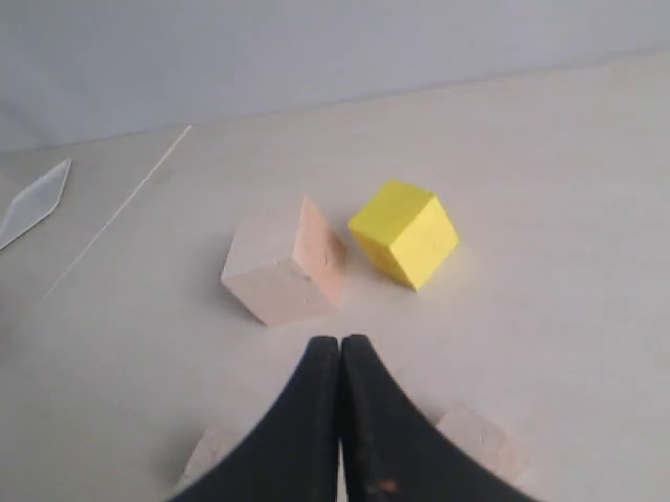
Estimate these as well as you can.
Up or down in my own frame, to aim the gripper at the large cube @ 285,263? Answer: down
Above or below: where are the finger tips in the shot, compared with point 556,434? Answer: above
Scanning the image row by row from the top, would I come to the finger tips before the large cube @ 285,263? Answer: no
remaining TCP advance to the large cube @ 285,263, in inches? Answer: 11.9 inches
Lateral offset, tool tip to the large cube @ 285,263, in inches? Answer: 1.5 inches left
